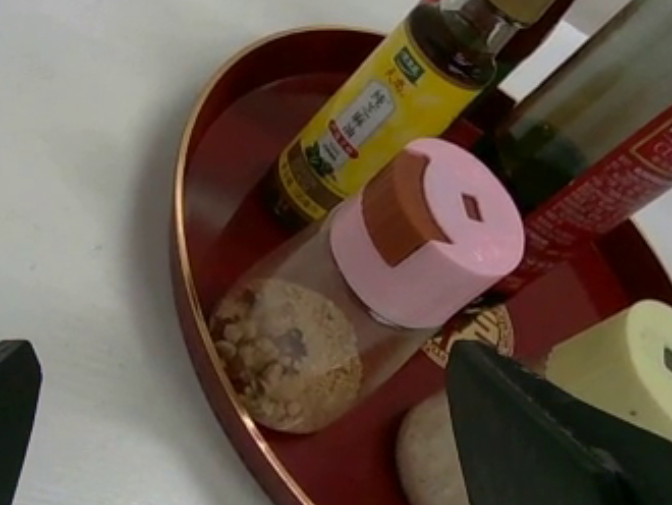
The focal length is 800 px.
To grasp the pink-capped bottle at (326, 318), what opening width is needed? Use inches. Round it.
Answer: about 2 in
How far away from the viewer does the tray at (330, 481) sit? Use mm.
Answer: about 286 mm
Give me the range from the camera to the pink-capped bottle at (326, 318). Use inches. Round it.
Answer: about 10 in
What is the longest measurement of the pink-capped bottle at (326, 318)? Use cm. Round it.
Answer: about 11 cm
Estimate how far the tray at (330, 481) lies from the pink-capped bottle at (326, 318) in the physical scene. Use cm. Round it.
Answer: about 7 cm
